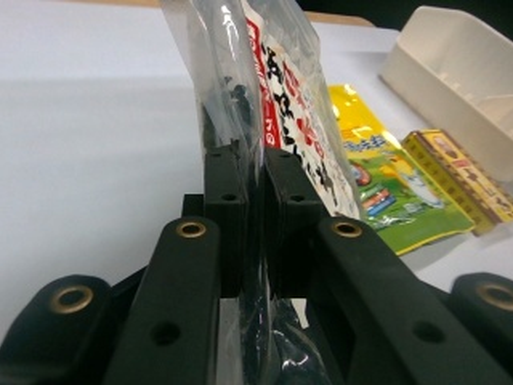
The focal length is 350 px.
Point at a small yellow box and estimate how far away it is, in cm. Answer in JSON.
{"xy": [488, 204], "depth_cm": 32.3}
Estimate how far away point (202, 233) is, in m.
0.075
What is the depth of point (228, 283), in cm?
8.8
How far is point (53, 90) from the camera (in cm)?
26.7
